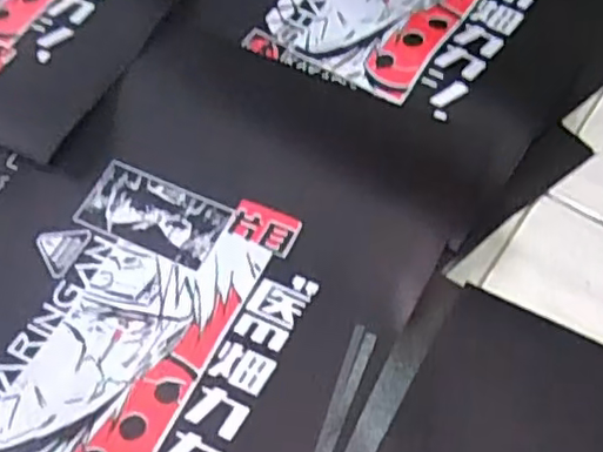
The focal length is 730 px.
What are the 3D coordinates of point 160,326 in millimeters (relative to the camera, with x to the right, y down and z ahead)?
(-107, 79, 578)

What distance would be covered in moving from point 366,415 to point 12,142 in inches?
15.42

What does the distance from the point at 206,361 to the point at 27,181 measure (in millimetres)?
236

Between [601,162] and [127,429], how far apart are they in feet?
1.424

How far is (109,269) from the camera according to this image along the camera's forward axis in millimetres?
608

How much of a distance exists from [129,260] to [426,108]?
284mm

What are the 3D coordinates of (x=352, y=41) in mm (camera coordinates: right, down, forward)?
(49, -172, 681)

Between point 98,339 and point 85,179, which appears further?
point 85,179

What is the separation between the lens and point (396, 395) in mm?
529

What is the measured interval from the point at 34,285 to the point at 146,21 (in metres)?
0.284

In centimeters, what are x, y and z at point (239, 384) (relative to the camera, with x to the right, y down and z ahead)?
(-4.5, 11.9, 54.9)

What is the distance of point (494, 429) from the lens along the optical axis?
1.738 ft

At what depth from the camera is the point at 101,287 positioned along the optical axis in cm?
60.2

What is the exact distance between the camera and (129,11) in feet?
2.418

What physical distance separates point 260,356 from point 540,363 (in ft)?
0.698

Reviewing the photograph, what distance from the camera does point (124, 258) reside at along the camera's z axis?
611mm

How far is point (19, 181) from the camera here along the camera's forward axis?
0.658 meters

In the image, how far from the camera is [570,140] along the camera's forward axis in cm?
61.1

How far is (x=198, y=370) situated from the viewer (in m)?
0.560

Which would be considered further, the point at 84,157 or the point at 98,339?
the point at 84,157
